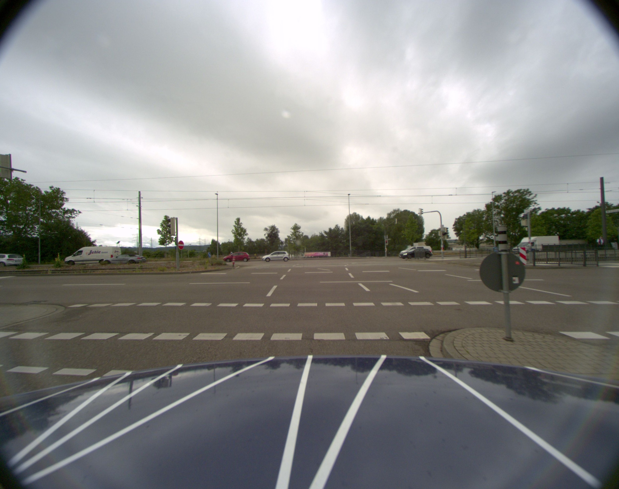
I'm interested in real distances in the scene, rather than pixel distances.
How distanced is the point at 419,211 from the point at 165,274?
28630 millimetres

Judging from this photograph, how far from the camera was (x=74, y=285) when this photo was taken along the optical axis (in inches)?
407

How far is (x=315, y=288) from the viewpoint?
874 cm

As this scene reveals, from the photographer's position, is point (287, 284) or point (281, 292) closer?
point (281, 292)

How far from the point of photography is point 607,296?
258 inches

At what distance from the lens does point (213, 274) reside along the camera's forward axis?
524 inches

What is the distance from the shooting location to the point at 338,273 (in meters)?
13.1

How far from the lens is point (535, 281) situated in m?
9.17

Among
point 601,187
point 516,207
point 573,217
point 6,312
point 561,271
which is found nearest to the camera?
point 6,312

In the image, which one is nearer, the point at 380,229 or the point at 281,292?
the point at 281,292

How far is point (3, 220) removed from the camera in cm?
3382

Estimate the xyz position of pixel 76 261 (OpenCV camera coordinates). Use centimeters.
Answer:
(-3186, 196, 2956)

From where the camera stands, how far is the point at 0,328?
4.69 metres

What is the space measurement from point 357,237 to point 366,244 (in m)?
3.39

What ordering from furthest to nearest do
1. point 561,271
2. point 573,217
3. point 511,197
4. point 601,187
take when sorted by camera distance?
1. point 573,217
2. point 511,197
3. point 601,187
4. point 561,271

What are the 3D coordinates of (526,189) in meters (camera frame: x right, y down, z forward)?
(53.75, -14.21, 54.05)

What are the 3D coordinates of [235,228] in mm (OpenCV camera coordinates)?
(-14414, -3566, 41697)

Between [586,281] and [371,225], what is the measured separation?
7203 cm

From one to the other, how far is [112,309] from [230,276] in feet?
20.6

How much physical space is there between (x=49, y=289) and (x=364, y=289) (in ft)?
44.4

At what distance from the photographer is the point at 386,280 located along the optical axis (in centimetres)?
1022

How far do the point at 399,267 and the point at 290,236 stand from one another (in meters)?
28.7
